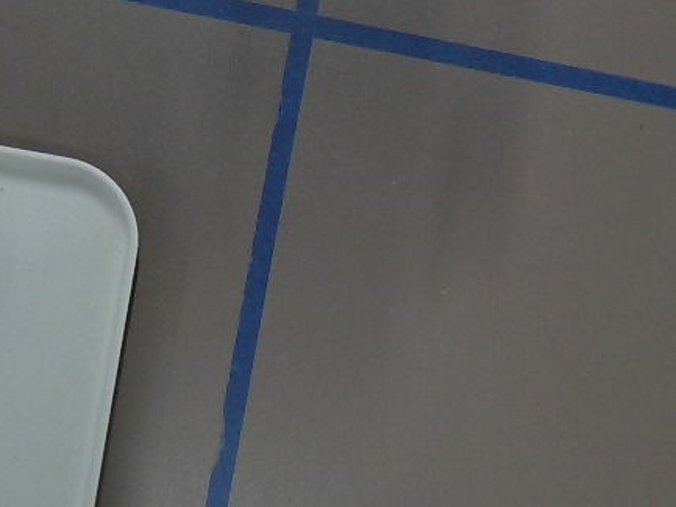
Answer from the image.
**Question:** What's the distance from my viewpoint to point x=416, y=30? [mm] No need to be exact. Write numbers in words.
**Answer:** Three hundred forty-two millimetres

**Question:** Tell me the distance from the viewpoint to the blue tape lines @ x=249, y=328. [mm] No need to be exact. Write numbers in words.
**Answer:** Three hundred twenty-nine millimetres

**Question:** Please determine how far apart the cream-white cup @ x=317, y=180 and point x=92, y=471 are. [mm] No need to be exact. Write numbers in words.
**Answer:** Not visible

